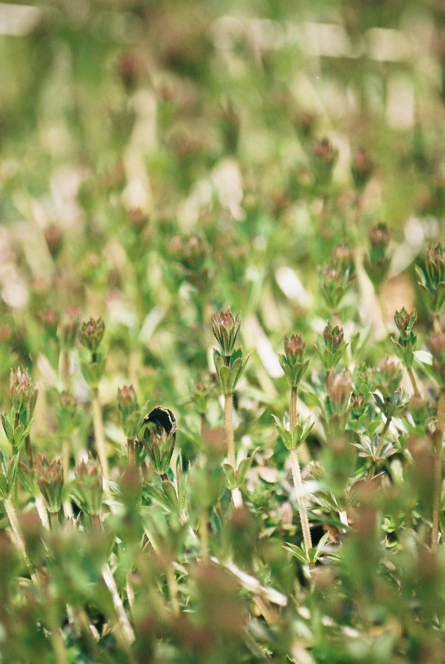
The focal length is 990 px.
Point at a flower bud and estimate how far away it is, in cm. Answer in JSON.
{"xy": [160, 438], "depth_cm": 23.6}
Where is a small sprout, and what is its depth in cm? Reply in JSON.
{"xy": [378, 256], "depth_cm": 27.7}
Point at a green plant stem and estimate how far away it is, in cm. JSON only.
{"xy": [299, 474], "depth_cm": 23.8}
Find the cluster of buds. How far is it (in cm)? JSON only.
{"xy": [227, 351], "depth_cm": 24.1}
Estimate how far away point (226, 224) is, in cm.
34.2
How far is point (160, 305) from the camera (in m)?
0.325
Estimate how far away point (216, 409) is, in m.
0.278
